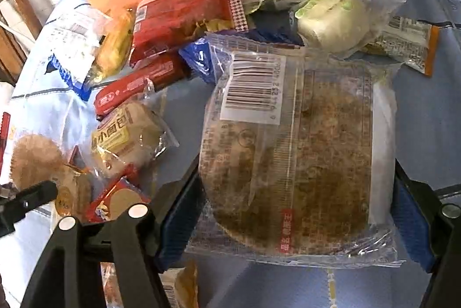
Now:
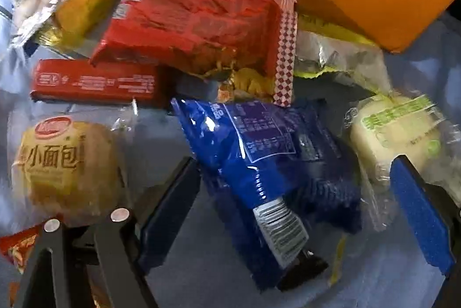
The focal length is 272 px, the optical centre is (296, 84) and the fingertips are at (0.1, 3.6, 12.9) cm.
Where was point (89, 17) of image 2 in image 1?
[118, 54]
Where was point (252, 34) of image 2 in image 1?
[210, 4]
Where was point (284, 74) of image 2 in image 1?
[238, 15]
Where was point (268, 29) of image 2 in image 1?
out of view
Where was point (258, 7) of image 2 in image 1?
out of view
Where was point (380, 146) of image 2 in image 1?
[313, 22]
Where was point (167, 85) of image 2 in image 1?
[180, 62]
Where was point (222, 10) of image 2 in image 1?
[190, 2]
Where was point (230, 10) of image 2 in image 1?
out of view
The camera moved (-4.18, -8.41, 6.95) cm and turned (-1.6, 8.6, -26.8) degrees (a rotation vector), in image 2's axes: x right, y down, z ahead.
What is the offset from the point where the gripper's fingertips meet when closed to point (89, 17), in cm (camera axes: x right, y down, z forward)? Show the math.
Same point in image 1: (118, 54)
Lens distortion: too large to triangulate
Depth by eye ≈ 14.5 cm
Right of the camera ≈ -14.5 cm
Down from the camera ≈ -4.7 cm
From the fingertips = (right, down, depth) - fingertips = (-14.5, -4.7, 14.5) - (0.1, 3.6, 12.9) = (-14.6, -8.3, 1.6) cm
Between the fingers? no
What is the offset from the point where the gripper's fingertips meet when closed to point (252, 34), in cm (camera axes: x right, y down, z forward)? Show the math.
Same point in image 1: (210, 4)
Lens distortion: too large to triangulate
Depth by eye ≈ 14.1 cm
Right of the camera = (x - centre x) · depth / focal length = (252 - 296) · 14.1 / 272 = -2.3 cm
Down from the camera = (y - centre y) · depth / focal length = (34 - 84) · 14.1 / 272 = -2.6 cm
From the fingertips = (right, down, depth) - fingertips = (-2.3, -2.6, 14.1) - (0.1, 3.6, 12.9) = (-2.4, -6.2, 1.2) cm
Between the fingers? no
